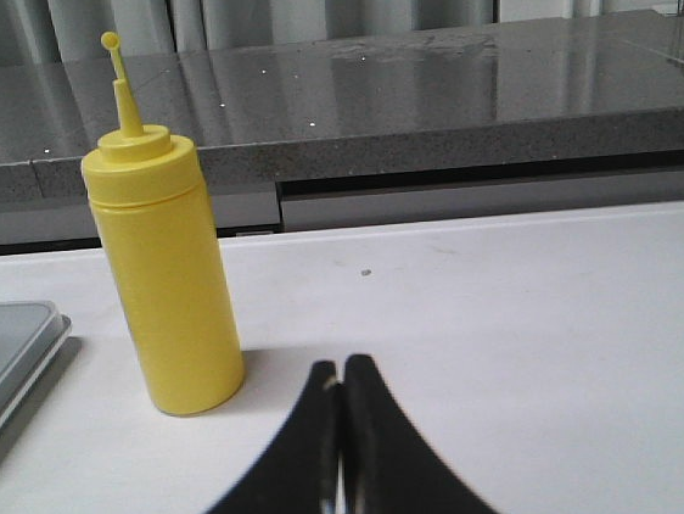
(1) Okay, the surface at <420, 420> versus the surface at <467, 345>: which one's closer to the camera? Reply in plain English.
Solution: Between the surface at <420, 420> and the surface at <467, 345>, the one more in the foreground is the surface at <420, 420>.
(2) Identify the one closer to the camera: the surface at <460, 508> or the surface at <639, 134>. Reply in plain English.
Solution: Between the surface at <460, 508> and the surface at <639, 134>, the lens is nearest to the surface at <460, 508>.
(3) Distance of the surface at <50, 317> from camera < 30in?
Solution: yes
